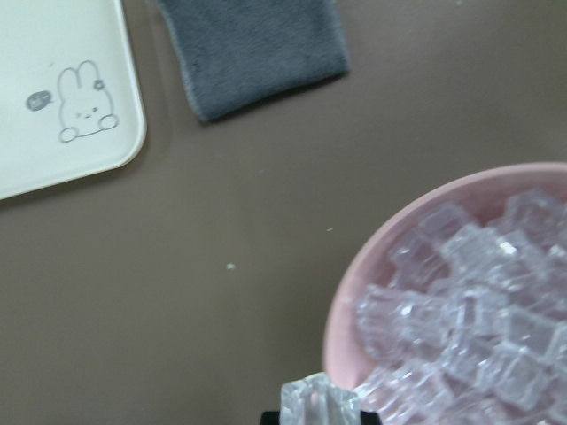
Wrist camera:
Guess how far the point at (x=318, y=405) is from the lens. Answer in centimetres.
14.2 centimetres
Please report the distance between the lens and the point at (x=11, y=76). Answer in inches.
14.7 inches
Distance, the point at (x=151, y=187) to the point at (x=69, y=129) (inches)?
3.8 inches
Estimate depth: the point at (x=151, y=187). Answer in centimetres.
33.9 centimetres
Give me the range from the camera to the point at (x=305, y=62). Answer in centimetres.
29.4 centimetres
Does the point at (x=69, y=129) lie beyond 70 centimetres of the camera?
no
